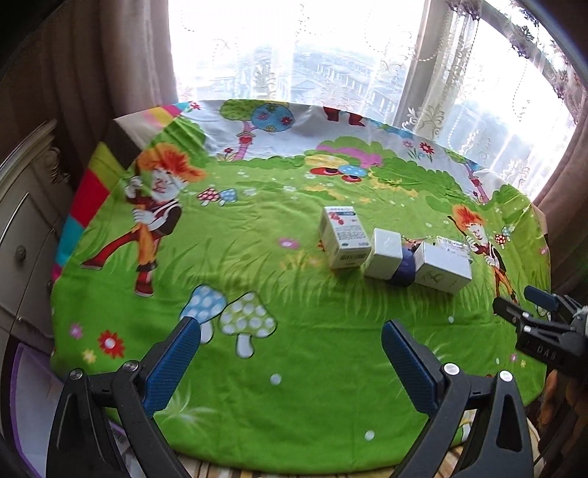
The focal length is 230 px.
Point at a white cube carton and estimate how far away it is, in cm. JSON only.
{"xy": [346, 243], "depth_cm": 24.0}
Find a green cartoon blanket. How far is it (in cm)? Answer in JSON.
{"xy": [207, 231], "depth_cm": 28.6}
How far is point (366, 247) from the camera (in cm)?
24.0
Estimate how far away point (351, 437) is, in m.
0.156
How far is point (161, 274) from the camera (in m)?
0.240
